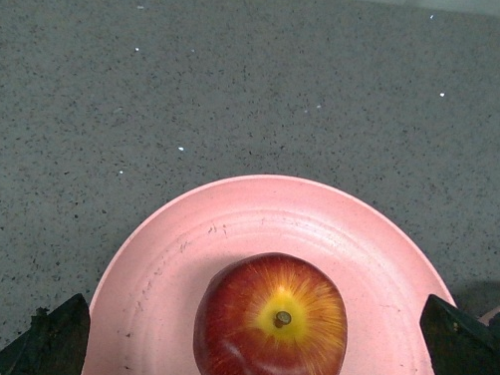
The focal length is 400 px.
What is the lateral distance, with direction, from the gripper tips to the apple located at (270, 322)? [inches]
0.6 inches to the right.
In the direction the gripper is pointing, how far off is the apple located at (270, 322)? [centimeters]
Roughly 5.5 centimeters.
